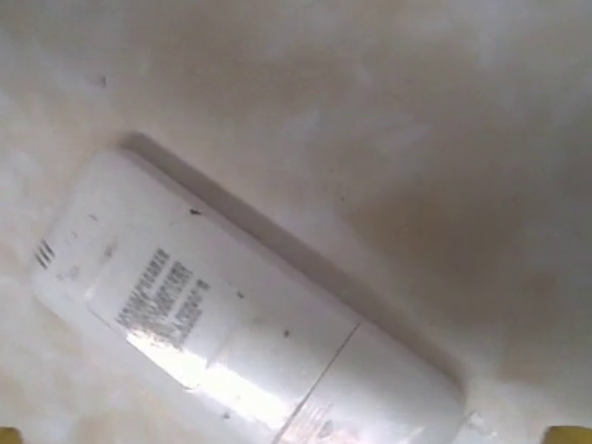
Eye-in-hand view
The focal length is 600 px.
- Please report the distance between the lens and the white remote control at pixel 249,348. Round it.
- Approx. 16 centimeters
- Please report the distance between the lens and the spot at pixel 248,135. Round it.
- Approx. 18 centimeters
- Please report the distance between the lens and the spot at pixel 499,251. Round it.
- Approx. 16 centimeters
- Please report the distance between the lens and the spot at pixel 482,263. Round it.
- Approx. 16 centimeters
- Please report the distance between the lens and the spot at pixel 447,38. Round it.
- Approx. 16 centimeters
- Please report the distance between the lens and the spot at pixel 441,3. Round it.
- Approx. 16 centimeters
